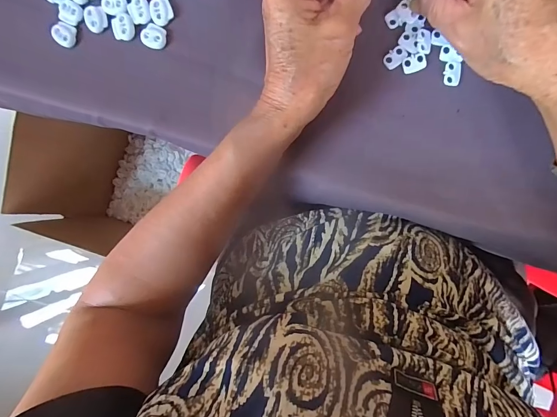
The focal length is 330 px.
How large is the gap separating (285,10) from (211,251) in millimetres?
190

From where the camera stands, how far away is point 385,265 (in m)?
0.26

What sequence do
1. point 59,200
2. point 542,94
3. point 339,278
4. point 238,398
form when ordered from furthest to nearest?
point 59,200 → point 339,278 → point 542,94 → point 238,398

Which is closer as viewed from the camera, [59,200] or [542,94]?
[542,94]

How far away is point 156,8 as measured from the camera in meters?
0.29

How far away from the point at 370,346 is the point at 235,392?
0.276 ft

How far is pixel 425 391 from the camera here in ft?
0.58

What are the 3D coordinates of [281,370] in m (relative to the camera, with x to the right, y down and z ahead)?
(0.002, 0.089, 0.175)

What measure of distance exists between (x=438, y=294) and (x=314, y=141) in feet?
0.52

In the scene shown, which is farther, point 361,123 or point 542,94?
point 361,123

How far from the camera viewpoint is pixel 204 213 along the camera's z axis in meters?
0.25

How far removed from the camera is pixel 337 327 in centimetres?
21.7

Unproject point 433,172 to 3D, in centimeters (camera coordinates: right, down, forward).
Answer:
(13.2, -3.0, 27.2)

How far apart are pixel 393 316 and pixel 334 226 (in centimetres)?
9.6

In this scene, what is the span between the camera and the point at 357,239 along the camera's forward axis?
0.904ft

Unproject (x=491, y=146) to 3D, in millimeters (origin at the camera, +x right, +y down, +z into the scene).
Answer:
(170, -49, 253)

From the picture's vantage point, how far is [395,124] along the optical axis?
0.27m

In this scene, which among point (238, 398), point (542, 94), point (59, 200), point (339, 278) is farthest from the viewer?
point (59, 200)

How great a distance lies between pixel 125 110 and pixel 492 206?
33.2 cm

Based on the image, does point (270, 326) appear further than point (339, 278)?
No

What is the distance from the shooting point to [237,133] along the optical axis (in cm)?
24.1

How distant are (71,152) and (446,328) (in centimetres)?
75.1

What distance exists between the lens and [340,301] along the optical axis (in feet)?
0.75
